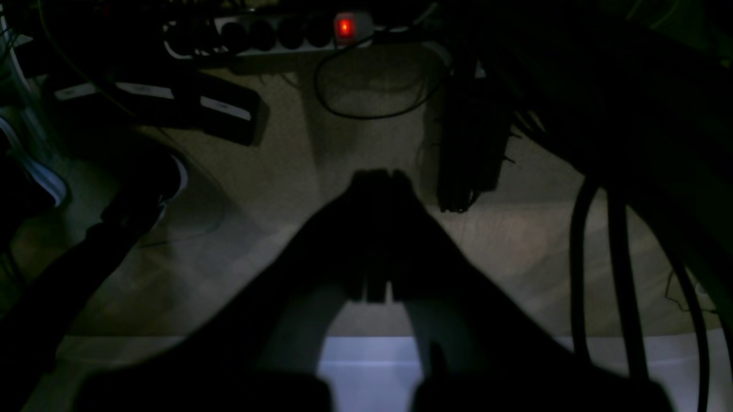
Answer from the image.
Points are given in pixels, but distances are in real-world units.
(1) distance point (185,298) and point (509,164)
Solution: About 103.4 cm.
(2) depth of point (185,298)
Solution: About 99.6 cm.
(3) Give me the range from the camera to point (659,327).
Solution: About 114.8 cm.
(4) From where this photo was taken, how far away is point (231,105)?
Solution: About 56.2 cm.
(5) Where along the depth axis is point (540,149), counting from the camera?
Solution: About 68.2 cm.
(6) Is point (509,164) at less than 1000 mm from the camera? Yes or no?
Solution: Yes.
